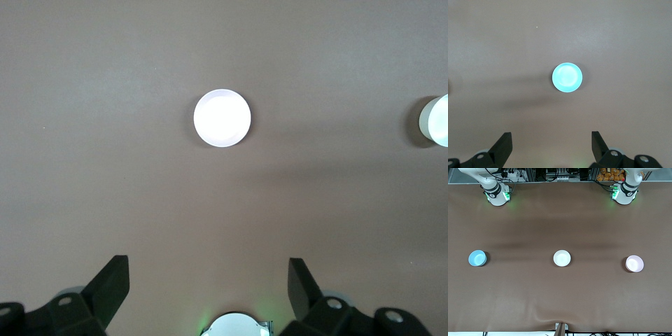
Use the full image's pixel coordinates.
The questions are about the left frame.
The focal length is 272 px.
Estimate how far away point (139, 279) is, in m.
0.681
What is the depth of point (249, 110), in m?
0.579
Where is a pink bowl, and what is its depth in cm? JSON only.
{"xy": [222, 117], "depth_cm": 59.2}
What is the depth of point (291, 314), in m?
0.708
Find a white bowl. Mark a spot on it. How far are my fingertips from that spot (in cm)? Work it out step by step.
Where the fingertips would meet: at (208, 273), depth ≈ 16.4 cm
White bowl: at (437, 119), depth ≈ 56.4 cm
Ahead = object depth - fingertip depth = 56.4 - 16.4 = 40.0 cm
Right of the fingertips ≈ 45.3 cm
Down from the fingertips ≈ -16.9 cm
Straight-line distance = √(ahead² + right² + down²) = √(40.0² + 45.3² + (-16.9)²) = 62.8 cm
